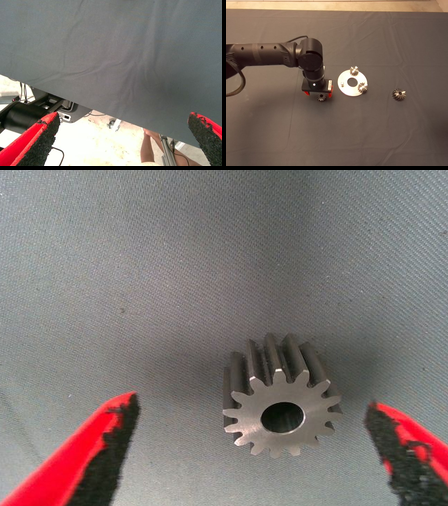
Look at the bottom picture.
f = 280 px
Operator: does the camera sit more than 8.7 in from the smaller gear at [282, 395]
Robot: no
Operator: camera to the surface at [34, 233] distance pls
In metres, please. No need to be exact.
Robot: 0.09
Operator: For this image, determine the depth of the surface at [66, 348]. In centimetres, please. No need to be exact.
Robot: 11
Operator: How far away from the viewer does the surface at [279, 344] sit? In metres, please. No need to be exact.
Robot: 0.11
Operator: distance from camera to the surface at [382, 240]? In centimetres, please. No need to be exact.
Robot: 10
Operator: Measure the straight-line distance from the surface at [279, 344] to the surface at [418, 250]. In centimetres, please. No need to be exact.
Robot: 6
